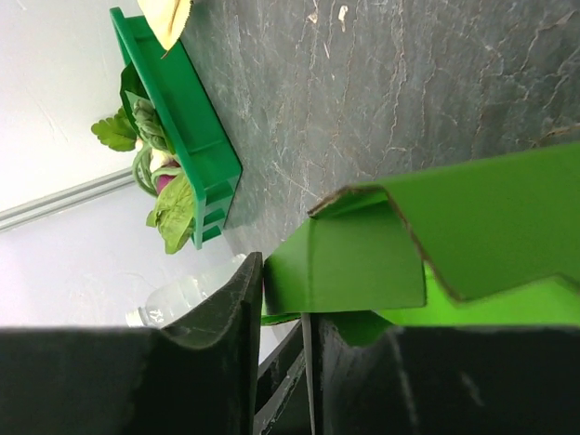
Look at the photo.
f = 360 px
[INFO] distance from point (20, 361) to point (290, 117) (mm): 235
[INFO] distance from point (221, 184) to point (319, 137) (mm): 204
[INFO] distance from point (278, 361) to point (136, 370) (mm): 215
[INFO] point (20, 361) camera depth (mm): 32
[INFO] distance camera to point (290, 117) (mm): 252
[INFO] estimated depth of point (136, 370) (mm): 32
[INFO] point (221, 184) z-depth (mm): 406
